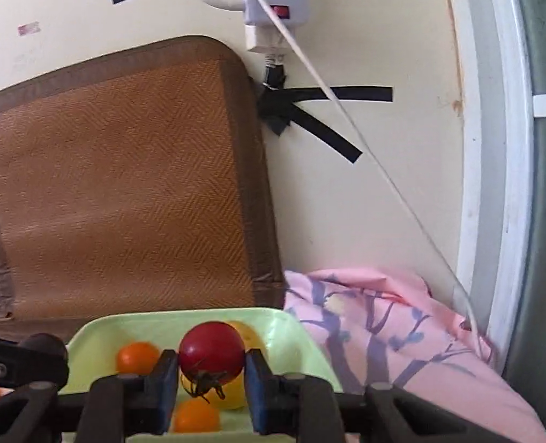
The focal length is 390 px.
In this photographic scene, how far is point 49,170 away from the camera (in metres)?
0.44

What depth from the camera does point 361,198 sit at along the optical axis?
0.49m

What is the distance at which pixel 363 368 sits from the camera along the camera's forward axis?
0.32 meters

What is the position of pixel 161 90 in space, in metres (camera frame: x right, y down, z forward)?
(-0.123, -0.153, 0.430)

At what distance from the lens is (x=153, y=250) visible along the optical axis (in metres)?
0.45

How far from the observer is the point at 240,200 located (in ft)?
1.48

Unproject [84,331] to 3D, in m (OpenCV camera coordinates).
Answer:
(-0.147, 0.086, 0.283)

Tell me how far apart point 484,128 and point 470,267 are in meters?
0.18

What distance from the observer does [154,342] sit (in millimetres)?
317

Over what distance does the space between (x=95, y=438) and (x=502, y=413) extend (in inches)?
11.70

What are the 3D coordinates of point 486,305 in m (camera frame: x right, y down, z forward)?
(0.283, 0.100, 0.462)

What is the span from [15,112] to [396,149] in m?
0.48

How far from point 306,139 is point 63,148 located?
29.4 centimetres

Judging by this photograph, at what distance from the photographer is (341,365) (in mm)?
326

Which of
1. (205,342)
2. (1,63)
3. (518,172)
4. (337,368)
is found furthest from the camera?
(1,63)

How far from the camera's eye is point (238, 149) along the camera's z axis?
44.4cm

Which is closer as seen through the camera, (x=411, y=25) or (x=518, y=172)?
(x=518, y=172)

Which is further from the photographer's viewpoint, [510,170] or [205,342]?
[510,170]

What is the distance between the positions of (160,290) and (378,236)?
279 millimetres

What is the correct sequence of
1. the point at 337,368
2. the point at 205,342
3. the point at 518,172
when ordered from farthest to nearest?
the point at 518,172, the point at 337,368, the point at 205,342

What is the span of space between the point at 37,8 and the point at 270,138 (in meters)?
0.36

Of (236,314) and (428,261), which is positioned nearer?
(236,314)

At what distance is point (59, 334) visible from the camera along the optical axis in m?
0.38
